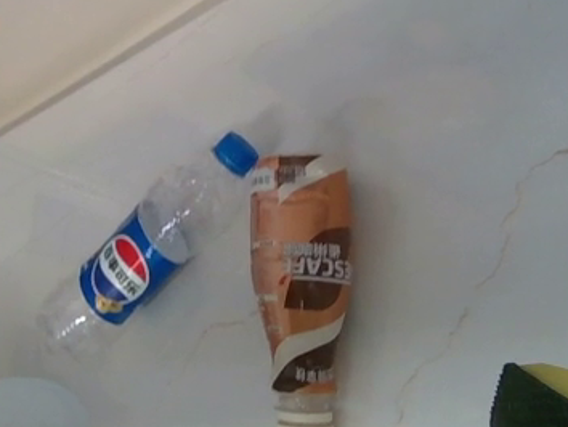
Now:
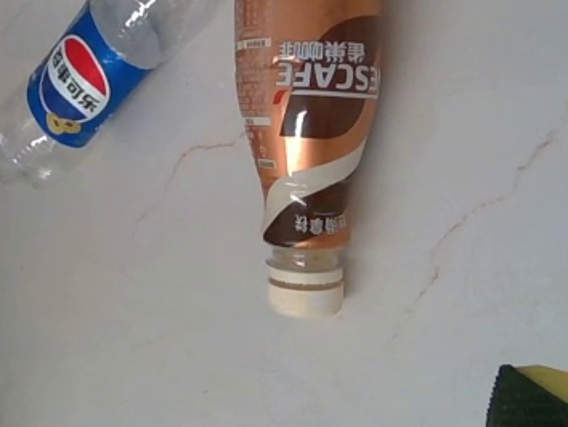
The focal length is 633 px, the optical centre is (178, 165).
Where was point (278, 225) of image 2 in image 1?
[284, 375]
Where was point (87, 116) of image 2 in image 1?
[129, 298]
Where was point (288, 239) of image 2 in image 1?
[291, 386]
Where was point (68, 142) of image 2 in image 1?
[111, 319]
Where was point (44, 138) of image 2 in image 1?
[83, 319]
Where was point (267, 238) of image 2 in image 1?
[275, 387]
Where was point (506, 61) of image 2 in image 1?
[435, 260]
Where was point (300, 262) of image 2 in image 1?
[301, 404]
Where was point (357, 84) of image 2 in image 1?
[335, 273]
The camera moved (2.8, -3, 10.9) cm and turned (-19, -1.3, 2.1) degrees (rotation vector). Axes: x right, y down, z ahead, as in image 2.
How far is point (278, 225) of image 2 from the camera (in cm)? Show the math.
Match in image 1: (284, 375)
Lens distortion: small
Corrected for the turn = (284, 375) rotated by (19, 1.3, -2.1) degrees = (297, 154)
Shift in y = 154 - 225 = -71 px
Pixels from centre = 154 - 165 = -11 px
Depth = (focal length * move down - pixels from centre * move ahead) / shift = (633 * (-3) - (-11) * 10.9) / (-71) = (-1899 - (-119.9)) / (-71) = -1779.1 / (-71) = 25.1 cm
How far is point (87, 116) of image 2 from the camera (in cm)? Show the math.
Match in image 1: (129, 298)
Lens distortion: small
Corrected for the turn = (129, 298) rotated by (19, 1.3, -2.1) degrees = (145, 87)
Shift in x = 145 - 87 = 58 px
Pixels from centre = 145 - 178 = -33 px
Depth = (focal length * move right - pixels from centre * move ahead) / shift = (633 * 2.8 - (-33) * 10.9) / 58 = (1772.4 - (-359.7)) / 58 = 2132.1 / 58 = 36.8 cm
